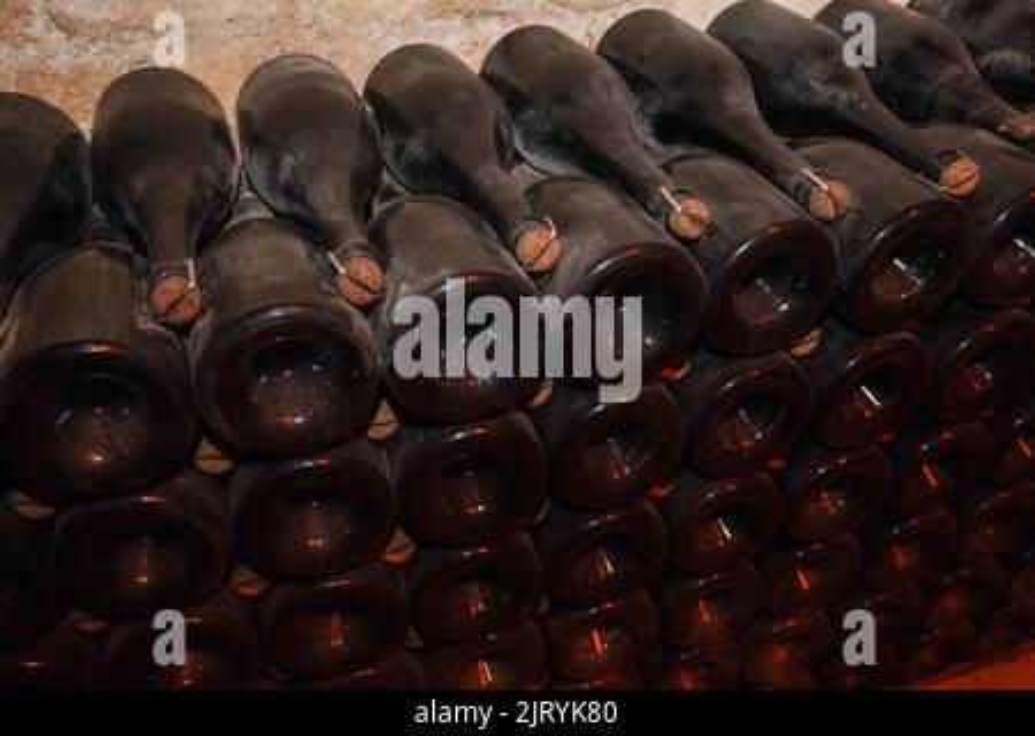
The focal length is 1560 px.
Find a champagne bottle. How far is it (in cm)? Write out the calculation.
Location: (164, 178)
Endpoints: (152, 70), (182, 325)
Size in pixels = sqrt((182 - 152)^2 + (325 - 70)^2) = 257 px
Real size ≈ 13.7 cm
Distance = focal length * real size / size in pixels = 1560 * 13.7 / 257 = 83.2 cm
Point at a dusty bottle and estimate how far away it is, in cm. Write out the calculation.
Location: (277, 343)
Endpoints: (242, 196), (304, 451)
Size in pixels = sqrt((304 - 242)^2 + (451 - 196)^2) = 262 px
Real size ≈ 13.5 cm
Distance = focal length * real size / size in pixels = 1560 * 13.5 / 262 = 80.4 cm
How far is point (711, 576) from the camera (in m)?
1.067
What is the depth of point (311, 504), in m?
0.895
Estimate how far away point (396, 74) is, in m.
0.918
